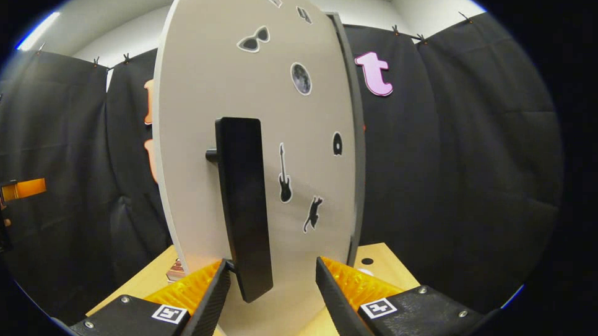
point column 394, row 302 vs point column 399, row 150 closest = point column 394, row 302
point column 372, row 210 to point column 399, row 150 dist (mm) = 150
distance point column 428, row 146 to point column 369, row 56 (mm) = 249
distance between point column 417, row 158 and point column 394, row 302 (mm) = 391
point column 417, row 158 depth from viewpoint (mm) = 375
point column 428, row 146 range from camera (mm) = 372
